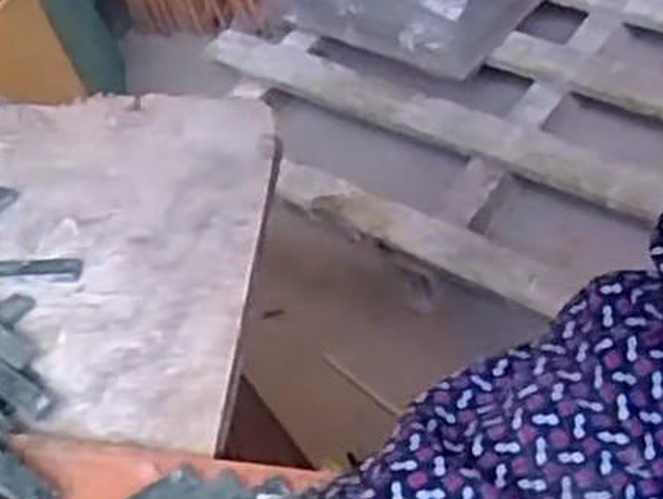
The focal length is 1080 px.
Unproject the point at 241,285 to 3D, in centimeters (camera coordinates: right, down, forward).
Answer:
(-4.9, 1.9, 58.5)

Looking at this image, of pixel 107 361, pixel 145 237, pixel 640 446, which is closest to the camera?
pixel 640 446

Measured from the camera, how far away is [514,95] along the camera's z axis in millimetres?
1319

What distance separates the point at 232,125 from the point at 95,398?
0.690 ft

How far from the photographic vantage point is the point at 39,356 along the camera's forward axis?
0.559 meters

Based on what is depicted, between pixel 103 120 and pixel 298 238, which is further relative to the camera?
pixel 298 238

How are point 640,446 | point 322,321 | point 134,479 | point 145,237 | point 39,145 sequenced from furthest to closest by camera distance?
point 322,321, point 39,145, point 145,237, point 134,479, point 640,446

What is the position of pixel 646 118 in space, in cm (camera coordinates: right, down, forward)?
(36.7, -15.3, 126.7)

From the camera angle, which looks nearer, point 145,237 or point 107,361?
point 107,361

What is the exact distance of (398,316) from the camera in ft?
3.606

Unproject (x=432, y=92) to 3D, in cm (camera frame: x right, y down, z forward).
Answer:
(12.5, -19.5, 133.6)

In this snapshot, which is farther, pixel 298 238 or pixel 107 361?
pixel 298 238

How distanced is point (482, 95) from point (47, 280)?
2.730 feet

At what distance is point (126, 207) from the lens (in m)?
0.634

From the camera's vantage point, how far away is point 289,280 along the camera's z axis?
1.303 meters

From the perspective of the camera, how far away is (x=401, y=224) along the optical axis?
1153 mm

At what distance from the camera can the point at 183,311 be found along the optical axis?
1.885 ft

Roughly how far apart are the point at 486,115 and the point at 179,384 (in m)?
0.814

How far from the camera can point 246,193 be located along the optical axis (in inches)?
24.92

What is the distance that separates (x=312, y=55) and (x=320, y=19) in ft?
0.165

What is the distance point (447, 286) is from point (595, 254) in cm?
15.1

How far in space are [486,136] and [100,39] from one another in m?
0.623

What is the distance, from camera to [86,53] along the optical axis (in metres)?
1.539
